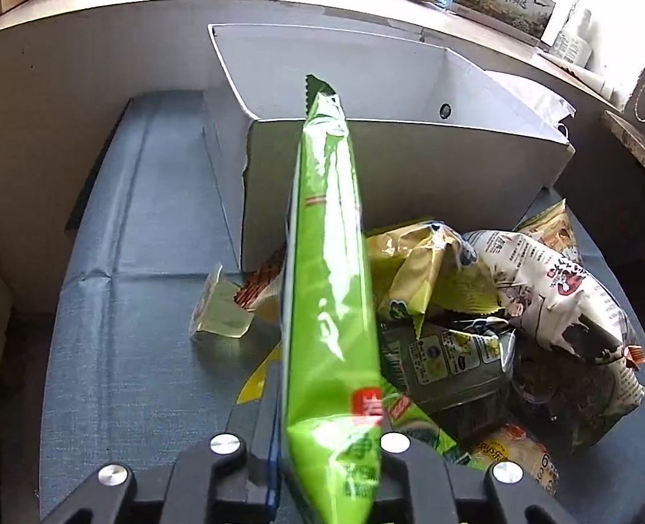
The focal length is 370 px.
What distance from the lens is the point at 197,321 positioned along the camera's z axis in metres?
0.202

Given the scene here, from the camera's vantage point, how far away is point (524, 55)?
542 mm

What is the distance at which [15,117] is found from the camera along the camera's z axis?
0.365 m

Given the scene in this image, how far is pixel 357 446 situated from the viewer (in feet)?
0.237

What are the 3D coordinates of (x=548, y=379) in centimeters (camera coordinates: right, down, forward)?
(15.5, 7.8, 20.9)

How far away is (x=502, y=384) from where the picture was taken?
0.177 metres

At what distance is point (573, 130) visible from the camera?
59.8 centimetres

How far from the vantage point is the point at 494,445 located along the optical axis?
7.50 inches

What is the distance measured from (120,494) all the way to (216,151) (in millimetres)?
279

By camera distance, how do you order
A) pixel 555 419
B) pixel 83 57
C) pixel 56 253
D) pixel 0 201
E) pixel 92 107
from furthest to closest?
1. pixel 56 253
2. pixel 0 201
3. pixel 92 107
4. pixel 83 57
5. pixel 555 419

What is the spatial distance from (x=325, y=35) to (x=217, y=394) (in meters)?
0.345

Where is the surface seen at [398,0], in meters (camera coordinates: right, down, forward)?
(0.155, -0.517, 0.588)

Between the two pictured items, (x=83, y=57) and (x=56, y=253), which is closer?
(x=83, y=57)

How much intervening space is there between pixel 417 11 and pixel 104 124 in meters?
0.552

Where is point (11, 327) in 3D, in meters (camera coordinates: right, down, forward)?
(-0.828, 0.166, 0.716)

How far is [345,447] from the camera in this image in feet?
0.235

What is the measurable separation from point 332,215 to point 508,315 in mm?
156

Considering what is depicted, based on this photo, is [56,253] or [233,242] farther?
[56,253]

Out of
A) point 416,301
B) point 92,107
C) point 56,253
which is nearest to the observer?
point 416,301

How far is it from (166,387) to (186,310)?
0.181ft

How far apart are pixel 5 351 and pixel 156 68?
81.6 cm

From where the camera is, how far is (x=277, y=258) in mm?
224

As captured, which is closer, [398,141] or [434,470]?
[434,470]
